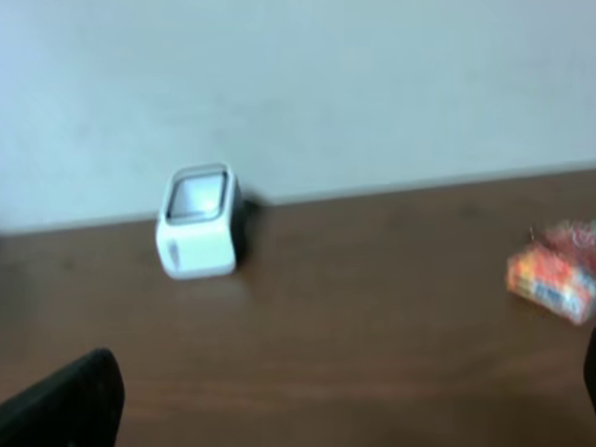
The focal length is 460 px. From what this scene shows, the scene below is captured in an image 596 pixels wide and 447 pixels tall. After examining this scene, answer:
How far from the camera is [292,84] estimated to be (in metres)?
0.599

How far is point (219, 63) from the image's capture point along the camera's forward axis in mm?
599

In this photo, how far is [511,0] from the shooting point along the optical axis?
511 millimetres

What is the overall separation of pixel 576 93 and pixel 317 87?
0.332 meters

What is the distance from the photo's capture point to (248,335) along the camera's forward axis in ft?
1.510

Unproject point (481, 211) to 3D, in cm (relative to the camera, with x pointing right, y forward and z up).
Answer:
(23.1, 56.2, 1.5)

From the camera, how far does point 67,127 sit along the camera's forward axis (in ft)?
2.215

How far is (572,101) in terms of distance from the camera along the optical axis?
1.834ft

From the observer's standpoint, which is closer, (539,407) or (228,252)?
(539,407)

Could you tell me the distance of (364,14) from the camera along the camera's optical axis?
0.543m

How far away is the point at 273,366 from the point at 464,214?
0.305 meters

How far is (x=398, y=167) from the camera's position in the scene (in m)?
0.637

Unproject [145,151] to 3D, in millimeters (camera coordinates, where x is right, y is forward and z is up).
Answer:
(-215, 678, 103)

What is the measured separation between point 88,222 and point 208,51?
344 millimetres

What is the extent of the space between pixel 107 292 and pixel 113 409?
515 mm

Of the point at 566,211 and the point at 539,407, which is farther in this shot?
the point at 566,211

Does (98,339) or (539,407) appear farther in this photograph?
(98,339)

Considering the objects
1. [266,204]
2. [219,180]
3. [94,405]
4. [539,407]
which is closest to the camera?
[94,405]

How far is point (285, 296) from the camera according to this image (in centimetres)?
49.9

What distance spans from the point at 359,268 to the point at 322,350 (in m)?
0.123

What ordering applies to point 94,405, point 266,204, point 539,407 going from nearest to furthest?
point 94,405 < point 539,407 < point 266,204

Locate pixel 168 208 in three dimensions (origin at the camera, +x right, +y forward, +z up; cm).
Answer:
(-15.4, 57.3, 1.9)
